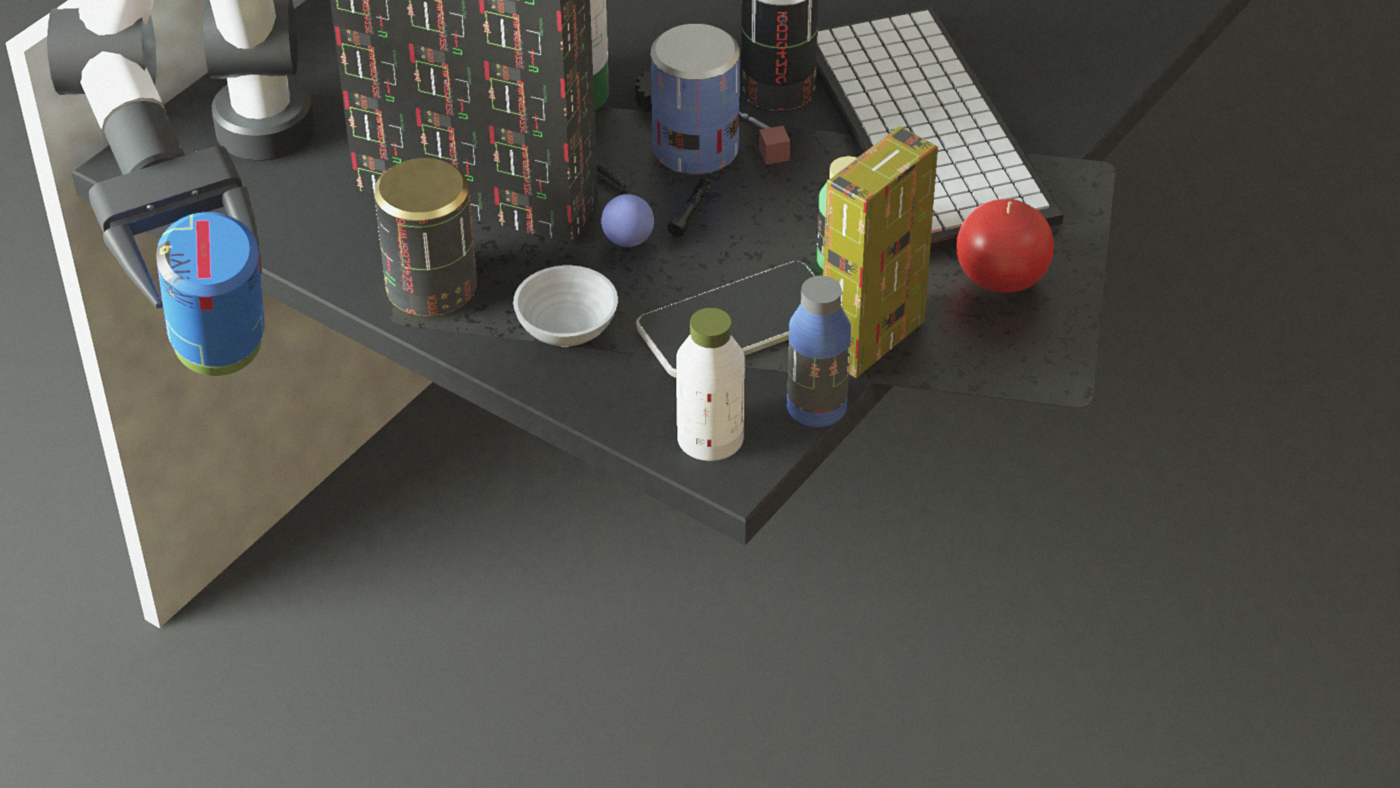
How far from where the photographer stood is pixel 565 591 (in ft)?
8.741

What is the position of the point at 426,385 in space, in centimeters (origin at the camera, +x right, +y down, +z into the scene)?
(-30.5, -0.9, 287.5)

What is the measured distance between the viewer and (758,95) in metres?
2.245

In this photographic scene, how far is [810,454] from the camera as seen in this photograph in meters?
1.967

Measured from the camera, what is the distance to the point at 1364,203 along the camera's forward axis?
3092mm

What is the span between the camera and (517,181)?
2.106 meters

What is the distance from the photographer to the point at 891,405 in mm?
2854

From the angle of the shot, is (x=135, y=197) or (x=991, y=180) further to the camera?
(x=991, y=180)

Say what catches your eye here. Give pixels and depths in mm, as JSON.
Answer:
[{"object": "ball", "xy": [627, 220], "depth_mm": 2099}, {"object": "keyboard", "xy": [933, 105], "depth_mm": 2233}]

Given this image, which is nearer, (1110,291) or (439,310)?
(439,310)

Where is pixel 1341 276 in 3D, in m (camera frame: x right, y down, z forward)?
(0.747, -0.137, 3.001)

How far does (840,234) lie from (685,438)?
194mm

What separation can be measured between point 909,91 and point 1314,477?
0.796 m

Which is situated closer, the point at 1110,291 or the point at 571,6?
the point at 571,6

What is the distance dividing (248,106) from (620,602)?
72.0cm

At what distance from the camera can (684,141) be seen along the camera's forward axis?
85.23 inches

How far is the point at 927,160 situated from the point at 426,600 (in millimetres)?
937

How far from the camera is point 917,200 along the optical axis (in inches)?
76.89
